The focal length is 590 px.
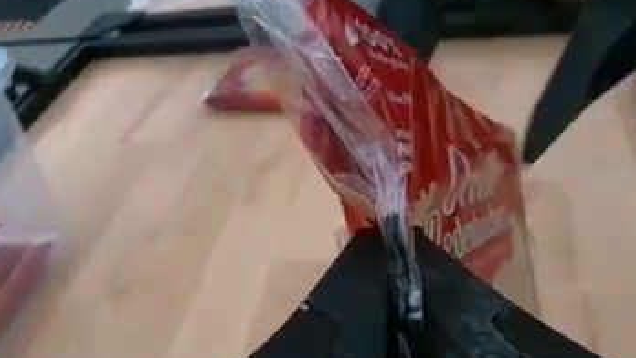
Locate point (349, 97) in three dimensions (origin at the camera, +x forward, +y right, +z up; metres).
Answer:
(0.108, 0.006, 0.015)

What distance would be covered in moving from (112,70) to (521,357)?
0.666m

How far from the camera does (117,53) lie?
0.680 meters

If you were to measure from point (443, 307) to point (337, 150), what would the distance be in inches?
1.67

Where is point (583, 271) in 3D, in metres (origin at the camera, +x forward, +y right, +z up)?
(0.344, 0.156, -0.054)

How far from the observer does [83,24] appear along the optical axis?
2956 millimetres

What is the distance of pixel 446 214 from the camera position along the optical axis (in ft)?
0.407

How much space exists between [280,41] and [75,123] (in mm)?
530

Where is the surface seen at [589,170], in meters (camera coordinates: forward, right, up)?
(0.406, 0.189, 0.006)

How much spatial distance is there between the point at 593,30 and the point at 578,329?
18.4cm

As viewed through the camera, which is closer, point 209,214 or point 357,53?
point 357,53

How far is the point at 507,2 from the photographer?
56.9 centimetres

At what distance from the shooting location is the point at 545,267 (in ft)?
1.154

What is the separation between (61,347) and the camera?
0.376 m

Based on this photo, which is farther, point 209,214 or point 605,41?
point 209,214

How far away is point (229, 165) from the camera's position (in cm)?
49.0

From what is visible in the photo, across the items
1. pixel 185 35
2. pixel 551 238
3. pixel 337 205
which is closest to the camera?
pixel 551 238

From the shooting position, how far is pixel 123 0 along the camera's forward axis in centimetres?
310.0

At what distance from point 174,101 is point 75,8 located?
2.932 m

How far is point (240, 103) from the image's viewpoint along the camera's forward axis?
54.3 cm

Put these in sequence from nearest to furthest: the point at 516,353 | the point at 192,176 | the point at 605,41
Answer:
1. the point at 516,353
2. the point at 605,41
3. the point at 192,176

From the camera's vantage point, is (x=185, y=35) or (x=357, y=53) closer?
(x=357, y=53)

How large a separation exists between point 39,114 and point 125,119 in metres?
0.107
